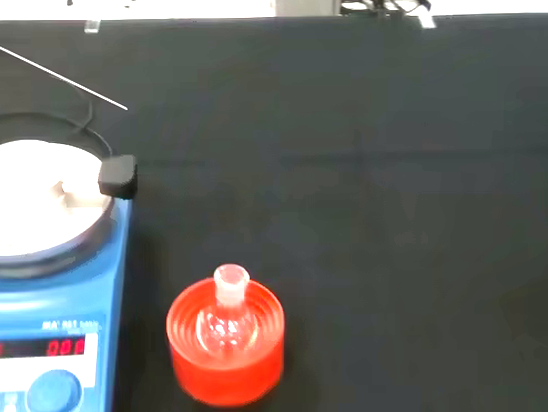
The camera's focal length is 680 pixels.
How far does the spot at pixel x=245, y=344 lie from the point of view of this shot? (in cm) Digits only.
54.0
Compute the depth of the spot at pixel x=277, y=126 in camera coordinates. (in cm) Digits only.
82.6
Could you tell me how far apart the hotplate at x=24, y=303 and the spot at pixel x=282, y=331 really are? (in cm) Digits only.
20.5
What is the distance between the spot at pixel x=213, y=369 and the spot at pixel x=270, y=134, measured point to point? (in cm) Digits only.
37.3
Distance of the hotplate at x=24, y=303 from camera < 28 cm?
nope
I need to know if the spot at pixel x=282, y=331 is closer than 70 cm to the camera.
yep
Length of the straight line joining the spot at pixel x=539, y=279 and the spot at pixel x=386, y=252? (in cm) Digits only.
14.6
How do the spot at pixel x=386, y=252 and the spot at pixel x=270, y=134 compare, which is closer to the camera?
spot at pixel x=386, y=252
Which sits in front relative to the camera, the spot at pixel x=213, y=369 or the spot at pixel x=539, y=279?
spot at pixel x=213, y=369
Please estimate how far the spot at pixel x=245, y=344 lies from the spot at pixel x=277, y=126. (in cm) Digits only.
35.4
